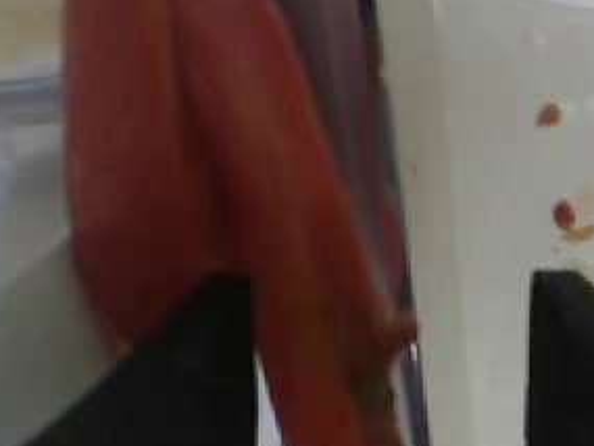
Which one is more distant from the lens: the surface at (9,407) or the surface at (578,426)?
A: the surface at (9,407) B: the surface at (578,426)
A: the surface at (9,407)
What's the distance from my viewpoint to the thin red tomato slices at (305,265)?
A: 2.2 centimeters B: 3.8 centimeters C: 11.2 centimeters D: 6.5 centimeters
C: 11.2 centimeters
What's the as-the-crow-flies distance from the thin red tomato slices at (305,265) to the surface at (578,426)?
A: 6.1 centimeters B: 1.0 centimeters C: 3.3 centimeters D: 1.8 centimeters
C: 3.3 centimeters
What distance separates the surface at (144,367) from the camera?
A: 9.7 centimeters B: 20.8 centimeters C: 44.8 centimeters D: 4.5 centimeters
A: 9.7 centimeters
Seen from the camera, which is farther off, the surface at (463,78) or the surface at (180,136)?
A: the surface at (180,136) B: the surface at (463,78)
B: the surface at (463,78)
I need the actual distance from the surface at (180,136) to the surface at (144,367), not the on-screen one.
A: 3.2 centimeters B: 4.8 centimeters
A: 3.2 centimeters
Please report the distance between the lens and the surface at (578,242).
A: 9.0 centimeters B: 17.4 centimeters
B: 17.4 centimeters
I'd like the distance from the camera to the surface at (26,138).
A: 7.7 centimeters B: 16.6 centimeters C: 35.9 centimeters
B: 16.6 centimeters
